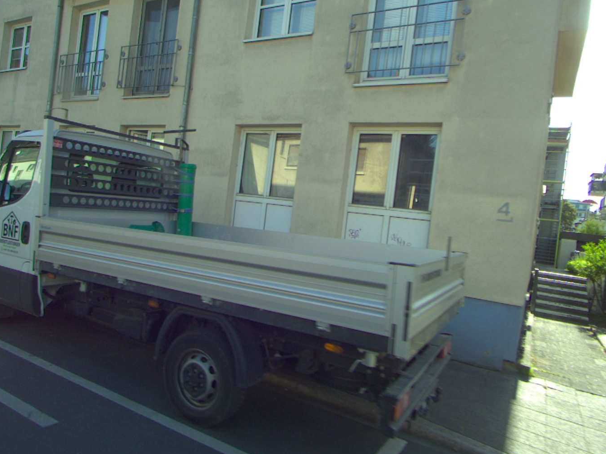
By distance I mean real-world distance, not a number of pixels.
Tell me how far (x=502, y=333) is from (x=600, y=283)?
7826mm

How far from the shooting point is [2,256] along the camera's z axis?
4.44 meters

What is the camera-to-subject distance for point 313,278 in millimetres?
2747

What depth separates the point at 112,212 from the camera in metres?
4.93

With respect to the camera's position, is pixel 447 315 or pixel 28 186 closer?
pixel 447 315

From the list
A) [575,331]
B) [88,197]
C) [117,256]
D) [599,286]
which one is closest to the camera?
[117,256]

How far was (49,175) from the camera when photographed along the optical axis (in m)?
4.11

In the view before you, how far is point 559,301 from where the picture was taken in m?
11.1

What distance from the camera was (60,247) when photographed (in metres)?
3.86

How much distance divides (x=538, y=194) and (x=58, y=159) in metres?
5.41

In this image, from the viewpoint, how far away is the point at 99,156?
4593mm

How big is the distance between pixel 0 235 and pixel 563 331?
31.1ft

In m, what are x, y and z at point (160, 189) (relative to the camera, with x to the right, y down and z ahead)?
(-1.81, -0.46, 5.48)

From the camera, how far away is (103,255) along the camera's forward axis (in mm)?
3568

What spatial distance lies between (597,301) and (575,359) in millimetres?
6082

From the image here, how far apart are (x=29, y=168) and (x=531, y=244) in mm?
5664

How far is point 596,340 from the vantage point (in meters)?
8.55

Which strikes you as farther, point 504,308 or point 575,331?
point 575,331

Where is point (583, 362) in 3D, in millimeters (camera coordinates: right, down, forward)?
(3932, 1849, 6702)

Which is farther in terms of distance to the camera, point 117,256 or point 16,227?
point 16,227

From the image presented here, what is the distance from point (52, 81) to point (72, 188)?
739cm

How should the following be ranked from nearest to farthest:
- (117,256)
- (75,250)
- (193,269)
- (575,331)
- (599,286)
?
(193,269), (117,256), (75,250), (575,331), (599,286)

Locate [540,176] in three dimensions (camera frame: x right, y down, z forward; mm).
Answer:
(2817, -588, 5604)
